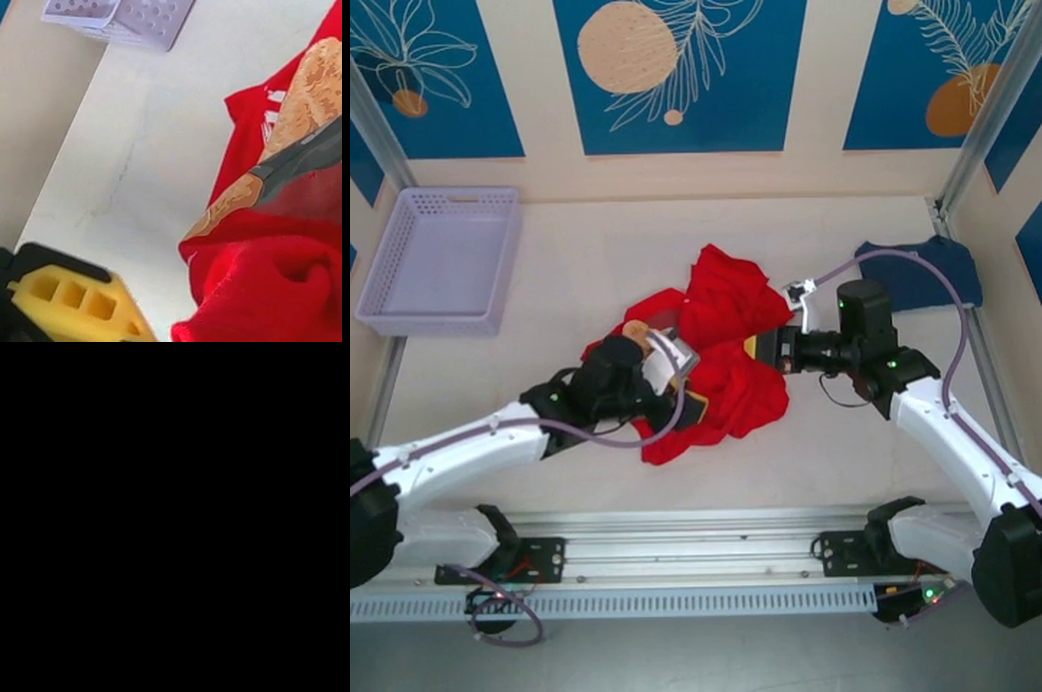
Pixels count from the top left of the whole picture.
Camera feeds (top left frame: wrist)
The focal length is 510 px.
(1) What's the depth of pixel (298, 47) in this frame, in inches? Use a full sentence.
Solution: Along the camera's viewing axis, pixel (298, 47) is 16.5 in out.
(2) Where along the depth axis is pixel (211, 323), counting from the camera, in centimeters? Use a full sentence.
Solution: From the viewpoint of this photo, pixel (211, 323) is 11.6 cm away.
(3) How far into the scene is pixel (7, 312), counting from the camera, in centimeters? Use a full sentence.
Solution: The distance from the camera to pixel (7, 312) is 21.1 cm.
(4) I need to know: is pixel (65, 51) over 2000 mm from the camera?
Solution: No
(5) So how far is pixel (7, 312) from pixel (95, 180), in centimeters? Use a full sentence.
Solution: Between pixel (7, 312) and pixel (95, 180), the distance is 40.6 cm.
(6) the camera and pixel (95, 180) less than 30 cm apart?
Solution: No
